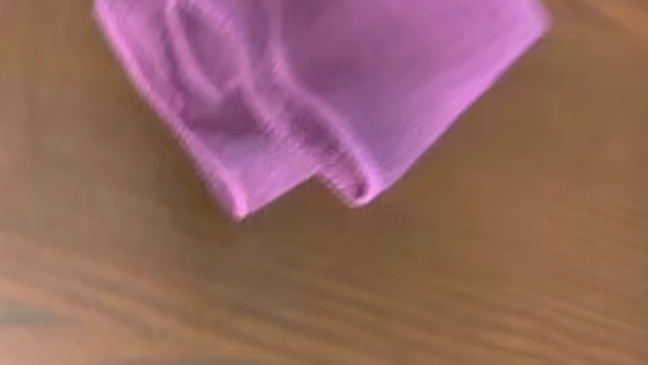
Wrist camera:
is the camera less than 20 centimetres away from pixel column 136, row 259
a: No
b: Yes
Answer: a
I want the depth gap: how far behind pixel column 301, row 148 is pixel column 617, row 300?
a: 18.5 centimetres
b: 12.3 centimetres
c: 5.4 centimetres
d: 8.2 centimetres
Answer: d
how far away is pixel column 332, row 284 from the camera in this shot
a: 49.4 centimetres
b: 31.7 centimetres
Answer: b
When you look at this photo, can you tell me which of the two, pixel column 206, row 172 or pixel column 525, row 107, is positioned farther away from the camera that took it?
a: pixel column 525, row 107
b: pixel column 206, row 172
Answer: a
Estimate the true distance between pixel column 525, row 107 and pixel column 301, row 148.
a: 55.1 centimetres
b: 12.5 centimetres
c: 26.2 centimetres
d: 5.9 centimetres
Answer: b
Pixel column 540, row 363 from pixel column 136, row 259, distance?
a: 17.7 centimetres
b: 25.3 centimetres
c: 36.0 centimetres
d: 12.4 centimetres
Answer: a
